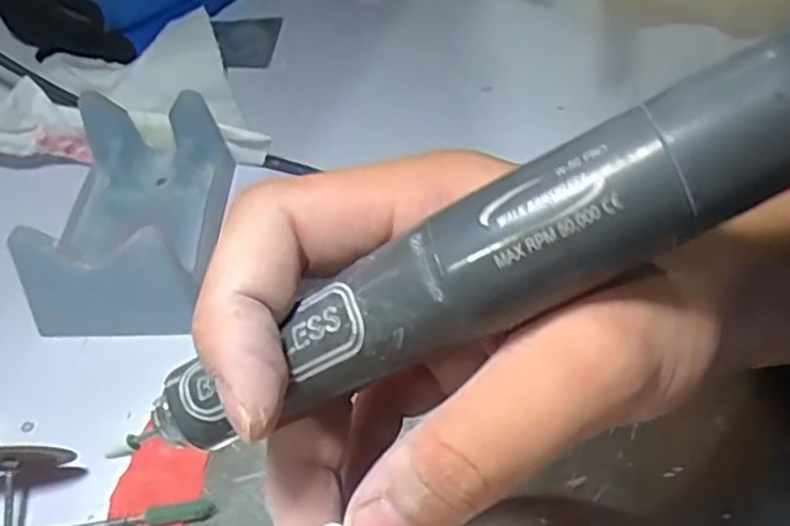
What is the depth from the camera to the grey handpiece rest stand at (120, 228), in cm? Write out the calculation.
Edges: (96, 93), (96, 336)
Real span across the line of sight ≈ 9.8 cm
Span in pixels = 336 - 93 = 243 px
Focal length ≈ 710 px
Depth = focal length · real span / span in pixels = 710 · 9.8 / 243 = 28.6 cm
